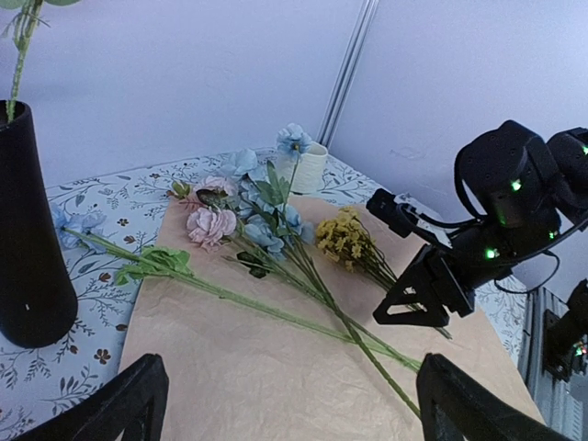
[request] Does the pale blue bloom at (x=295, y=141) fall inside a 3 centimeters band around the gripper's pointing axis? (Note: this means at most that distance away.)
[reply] Yes.
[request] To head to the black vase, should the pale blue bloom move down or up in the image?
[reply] Down.
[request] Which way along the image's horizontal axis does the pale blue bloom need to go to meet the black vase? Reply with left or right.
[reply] Left.
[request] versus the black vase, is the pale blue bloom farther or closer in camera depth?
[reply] Farther.
